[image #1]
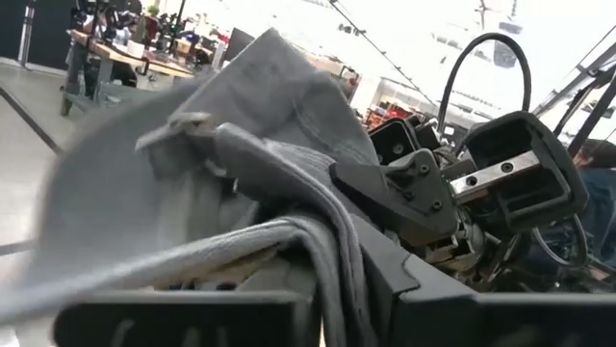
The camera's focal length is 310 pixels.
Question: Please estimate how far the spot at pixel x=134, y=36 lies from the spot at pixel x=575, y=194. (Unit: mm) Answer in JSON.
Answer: {"value_mm": 3862}

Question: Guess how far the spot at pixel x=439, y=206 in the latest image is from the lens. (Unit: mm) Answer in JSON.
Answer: {"value_mm": 182}

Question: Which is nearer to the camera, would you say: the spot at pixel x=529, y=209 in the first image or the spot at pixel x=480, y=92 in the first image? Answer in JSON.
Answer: {"value": "spot at pixel x=529, y=209 in the first image"}

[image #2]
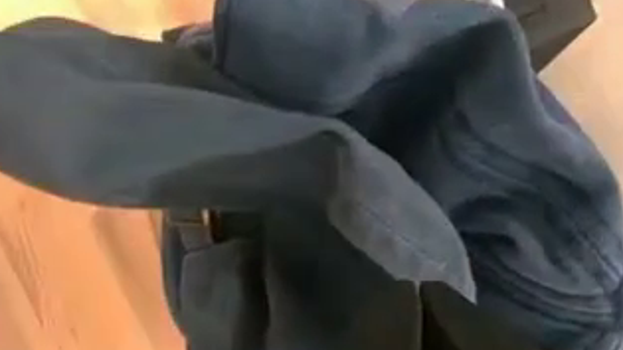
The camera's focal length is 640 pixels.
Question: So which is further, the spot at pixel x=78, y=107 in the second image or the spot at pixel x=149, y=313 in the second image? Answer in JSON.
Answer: {"value": "spot at pixel x=149, y=313 in the second image"}

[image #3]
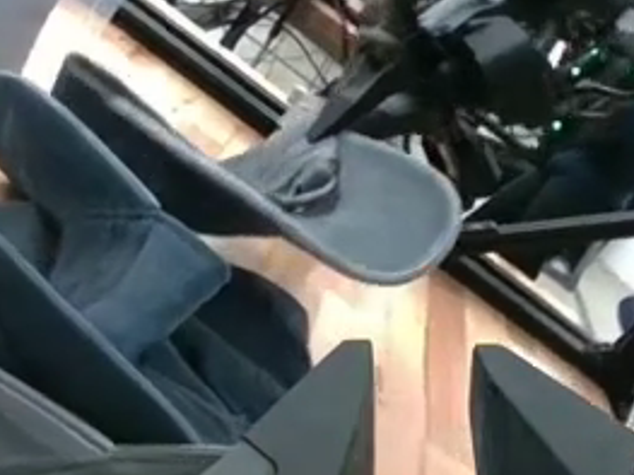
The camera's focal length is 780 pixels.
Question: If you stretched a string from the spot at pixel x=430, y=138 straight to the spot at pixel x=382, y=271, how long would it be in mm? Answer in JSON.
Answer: {"value_mm": 143}

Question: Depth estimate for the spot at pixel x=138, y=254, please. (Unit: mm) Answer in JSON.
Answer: {"value_mm": 327}

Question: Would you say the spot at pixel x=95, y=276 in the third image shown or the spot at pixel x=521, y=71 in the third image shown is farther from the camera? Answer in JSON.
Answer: {"value": "spot at pixel x=521, y=71 in the third image shown"}

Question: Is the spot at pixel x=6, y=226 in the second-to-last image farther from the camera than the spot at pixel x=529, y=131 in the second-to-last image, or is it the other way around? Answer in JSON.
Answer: {"value": "spot at pixel x=6, y=226 in the second-to-last image"}

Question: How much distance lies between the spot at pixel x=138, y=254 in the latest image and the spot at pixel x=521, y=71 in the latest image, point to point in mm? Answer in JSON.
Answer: {"value_mm": 239}

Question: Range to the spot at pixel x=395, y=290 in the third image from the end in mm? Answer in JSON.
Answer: {"value_mm": 61}

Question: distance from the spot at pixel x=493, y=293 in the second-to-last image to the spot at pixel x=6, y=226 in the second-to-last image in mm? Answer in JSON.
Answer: {"value_mm": 285}

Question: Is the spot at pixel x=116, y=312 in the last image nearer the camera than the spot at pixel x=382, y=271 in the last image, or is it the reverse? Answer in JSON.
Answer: {"value": "spot at pixel x=116, y=312 in the last image"}

